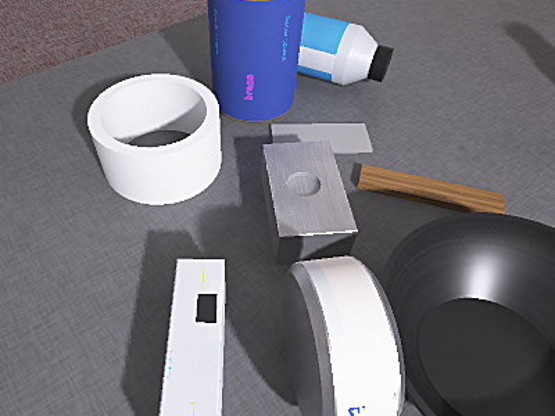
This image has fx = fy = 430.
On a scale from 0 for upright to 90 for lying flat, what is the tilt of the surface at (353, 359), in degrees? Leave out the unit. 62
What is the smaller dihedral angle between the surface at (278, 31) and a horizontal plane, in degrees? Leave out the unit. 90
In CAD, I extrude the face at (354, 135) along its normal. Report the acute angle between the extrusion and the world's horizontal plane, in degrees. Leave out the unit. 90
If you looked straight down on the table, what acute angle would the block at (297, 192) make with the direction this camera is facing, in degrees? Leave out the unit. 13
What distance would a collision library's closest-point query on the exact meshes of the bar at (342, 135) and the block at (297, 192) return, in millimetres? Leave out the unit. 21
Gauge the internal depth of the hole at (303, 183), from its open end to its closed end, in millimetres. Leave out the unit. 4
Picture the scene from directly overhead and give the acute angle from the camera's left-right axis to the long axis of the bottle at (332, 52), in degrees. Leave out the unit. 23
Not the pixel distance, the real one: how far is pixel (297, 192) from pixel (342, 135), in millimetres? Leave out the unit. 103
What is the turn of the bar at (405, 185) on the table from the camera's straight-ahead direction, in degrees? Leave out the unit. 81
